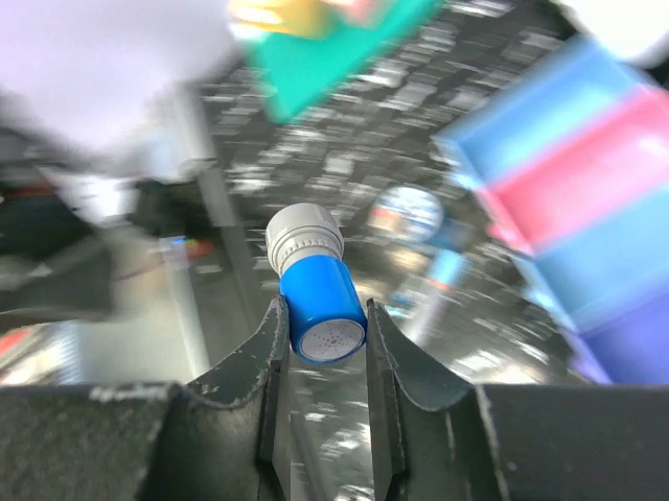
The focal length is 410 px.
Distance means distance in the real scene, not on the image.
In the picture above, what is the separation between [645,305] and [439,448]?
0.437 m

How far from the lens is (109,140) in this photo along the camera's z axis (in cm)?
86.0

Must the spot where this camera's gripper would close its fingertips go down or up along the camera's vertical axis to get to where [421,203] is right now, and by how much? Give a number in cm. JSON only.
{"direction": "up", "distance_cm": 7.5}

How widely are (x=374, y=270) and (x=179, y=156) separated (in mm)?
441

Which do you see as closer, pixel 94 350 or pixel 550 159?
pixel 550 159

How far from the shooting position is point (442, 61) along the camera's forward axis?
0.525 meters

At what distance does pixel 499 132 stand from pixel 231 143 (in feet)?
1.389

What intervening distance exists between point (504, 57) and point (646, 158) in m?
0.196

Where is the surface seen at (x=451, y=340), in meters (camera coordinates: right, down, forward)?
(0.129, 0.099, 0.468)

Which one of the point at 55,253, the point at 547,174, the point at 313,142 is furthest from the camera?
the point at 313,142

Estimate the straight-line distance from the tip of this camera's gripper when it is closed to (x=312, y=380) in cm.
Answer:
42.5

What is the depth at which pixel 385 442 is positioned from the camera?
0.272ft

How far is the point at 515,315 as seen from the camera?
44.0cm

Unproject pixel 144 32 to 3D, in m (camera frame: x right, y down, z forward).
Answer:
(-0.329, -0.377, 0.686)

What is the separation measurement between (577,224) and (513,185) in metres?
0.077

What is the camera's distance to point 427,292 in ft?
1.602

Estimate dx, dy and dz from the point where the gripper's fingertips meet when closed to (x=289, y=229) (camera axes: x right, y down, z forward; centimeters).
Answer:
(-1.8, -3.0, 1.4)

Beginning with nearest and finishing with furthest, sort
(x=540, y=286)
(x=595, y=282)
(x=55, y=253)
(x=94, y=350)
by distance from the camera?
(x=55, y=253)
(x=540, y=286)
(x=595, y=282)
(x=94, y=350)

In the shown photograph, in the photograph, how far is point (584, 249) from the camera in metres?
0.416

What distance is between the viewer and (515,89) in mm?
475

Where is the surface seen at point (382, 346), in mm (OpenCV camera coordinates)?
(11, 22, 99)

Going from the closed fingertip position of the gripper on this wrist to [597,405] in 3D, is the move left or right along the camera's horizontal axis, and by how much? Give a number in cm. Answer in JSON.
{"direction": "right", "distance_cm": 2.3}

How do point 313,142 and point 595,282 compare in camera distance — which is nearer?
point 595,282

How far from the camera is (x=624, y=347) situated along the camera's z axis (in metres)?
0.388

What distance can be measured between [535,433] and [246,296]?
1.994 feet

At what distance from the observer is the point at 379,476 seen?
0.313ft

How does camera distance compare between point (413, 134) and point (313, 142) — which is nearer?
point (413, 134)
